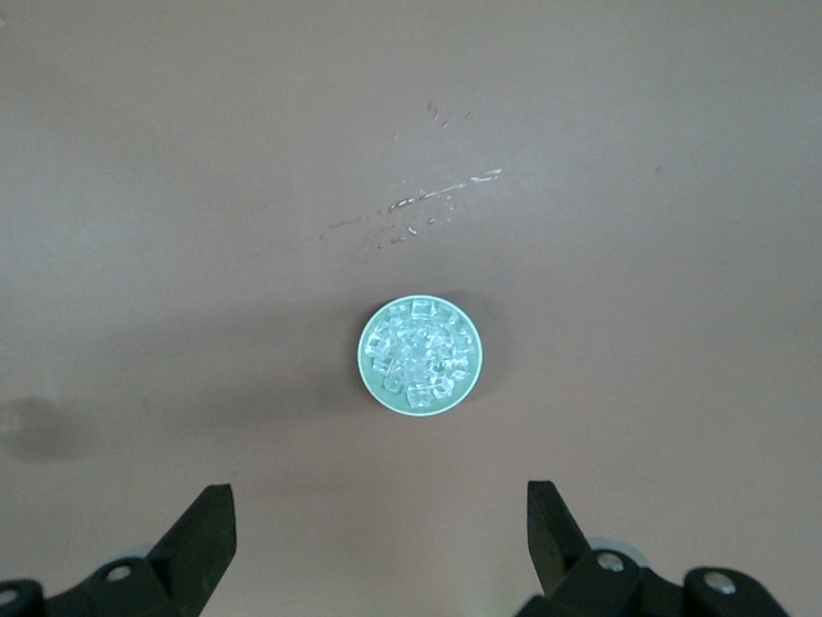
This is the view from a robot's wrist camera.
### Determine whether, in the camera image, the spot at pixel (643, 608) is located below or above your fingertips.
below

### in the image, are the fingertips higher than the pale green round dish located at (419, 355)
no

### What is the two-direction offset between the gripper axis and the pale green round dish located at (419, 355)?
2.1 cm right / 3.6 cm down

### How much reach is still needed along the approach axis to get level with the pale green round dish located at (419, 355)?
~39.2 cm

